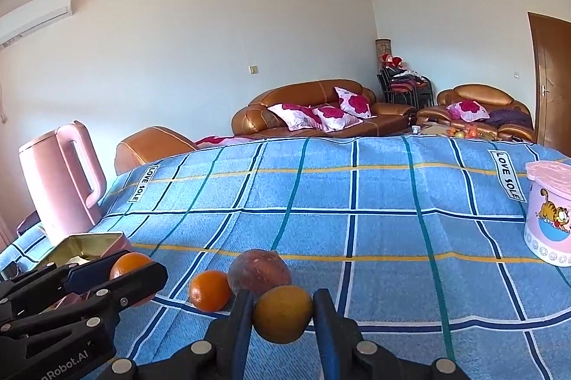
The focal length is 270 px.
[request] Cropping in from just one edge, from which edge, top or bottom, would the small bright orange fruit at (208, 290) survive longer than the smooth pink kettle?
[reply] top
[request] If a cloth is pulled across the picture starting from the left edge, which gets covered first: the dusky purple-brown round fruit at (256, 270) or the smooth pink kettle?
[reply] the smooth pink kettle
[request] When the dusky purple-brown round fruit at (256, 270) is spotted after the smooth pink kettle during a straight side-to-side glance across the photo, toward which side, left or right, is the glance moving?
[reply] right
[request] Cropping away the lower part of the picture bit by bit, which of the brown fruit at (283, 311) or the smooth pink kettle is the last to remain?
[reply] the smooth pink kettle
